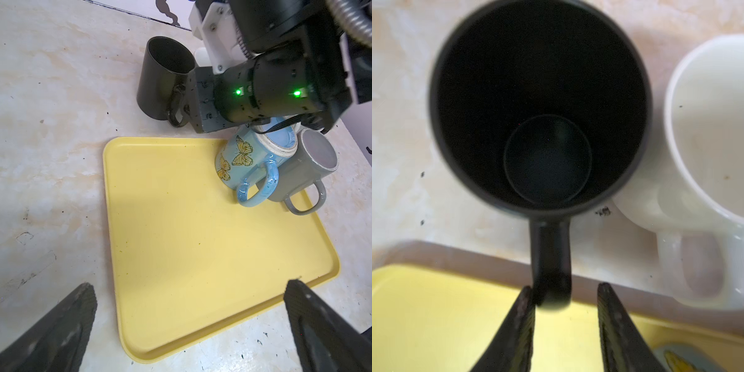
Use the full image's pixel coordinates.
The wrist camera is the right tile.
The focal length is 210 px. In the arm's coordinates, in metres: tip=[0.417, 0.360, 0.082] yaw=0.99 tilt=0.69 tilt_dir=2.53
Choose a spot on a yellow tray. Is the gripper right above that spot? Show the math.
Yellow tray: pixel (421, 315)
Spot straight below the gripper: (562, 295)
Offset right in the picture ≈ -0.096 m
Offset up in the picture ≈ -0.027 m
Picture right, in the arm's axes = (cos(yaw), sin(yaw)) = (cos(0.99), sin(0.99)) = (0.549, 0.836)
Picture up, in the arm's axes = (-sin(yaw), cos(yaw)) = (-0.836, 0.549)
Move = offset right × picture right + offset up × picture up = -0.096 × (0.549, 0.836) + (-0.027) × (-0.836, 0.549) = (-0.030, -0.095) m
Goal = tip + move = (0.417, 0.360) + (-0.030, -0.095) = (0.387, 0.265) m
Distance to move = √((-0.030)² + (-0.095)²) = 0.100 m
Lined up (within 0.02 m)? 0.100 ≥ 0.02, so no
